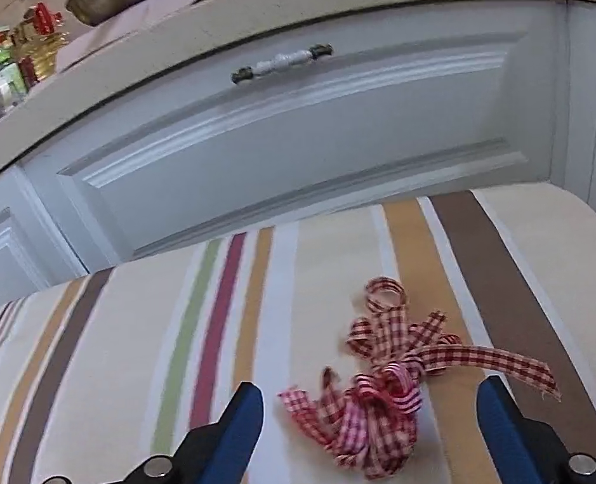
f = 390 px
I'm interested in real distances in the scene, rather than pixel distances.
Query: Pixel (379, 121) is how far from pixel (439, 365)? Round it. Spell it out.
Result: Forty-one centimetres
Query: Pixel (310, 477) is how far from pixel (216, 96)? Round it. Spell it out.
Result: Forty-three centimetres
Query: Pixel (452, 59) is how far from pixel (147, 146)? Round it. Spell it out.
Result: Forty-one centimetres
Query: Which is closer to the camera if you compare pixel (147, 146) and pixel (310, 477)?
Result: Pixel (310, 477)
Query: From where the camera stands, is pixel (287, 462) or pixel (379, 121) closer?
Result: Pixel (287, 462)
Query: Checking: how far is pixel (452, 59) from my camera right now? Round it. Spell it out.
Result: Forty-four centimetres
